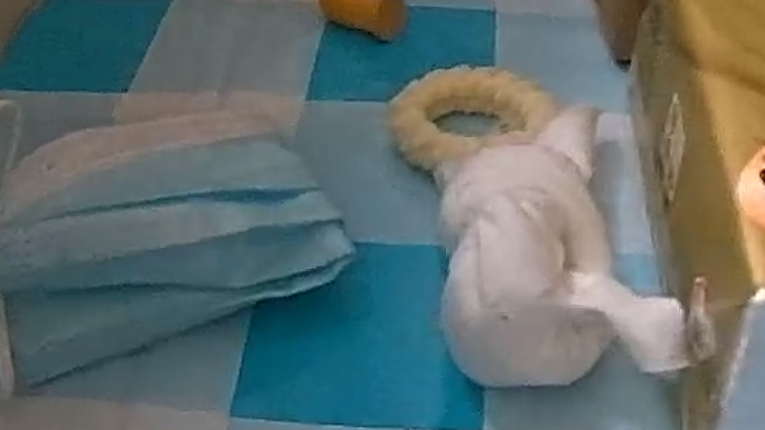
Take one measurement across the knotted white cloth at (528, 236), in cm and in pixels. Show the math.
Physical size ≈ 5.3 cm
Edge pixels: (489, 141), (584, 373)
Apparent size = √((584 − 489)² + (373 − 141)²) = 251 px
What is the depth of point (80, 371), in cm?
21.3
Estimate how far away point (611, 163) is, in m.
0.276
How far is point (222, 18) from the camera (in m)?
0.318
